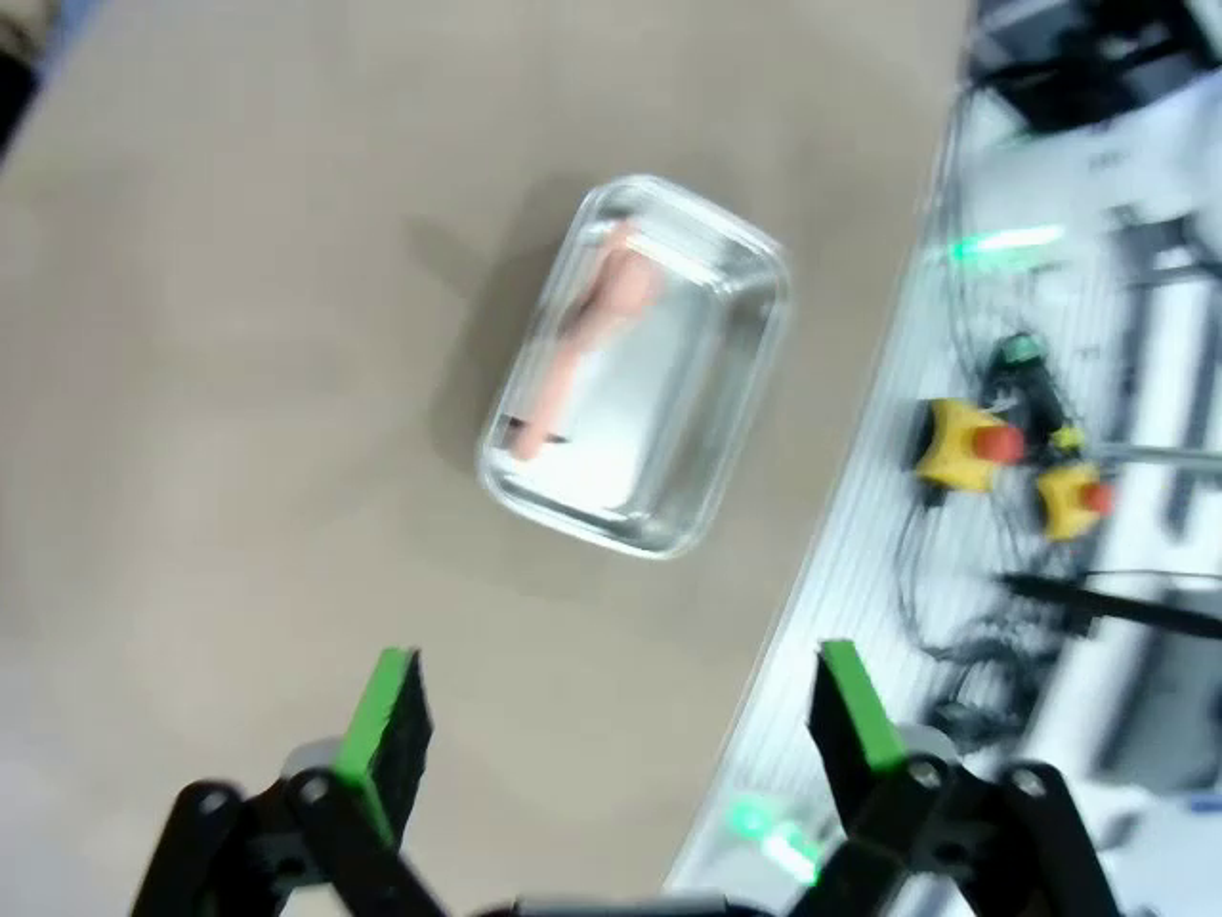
the pan @ <634, 363> size along longest axis = 19.3 centimetres.
the pan @ <634, 363> depth estimate = 41.3 centimetres.
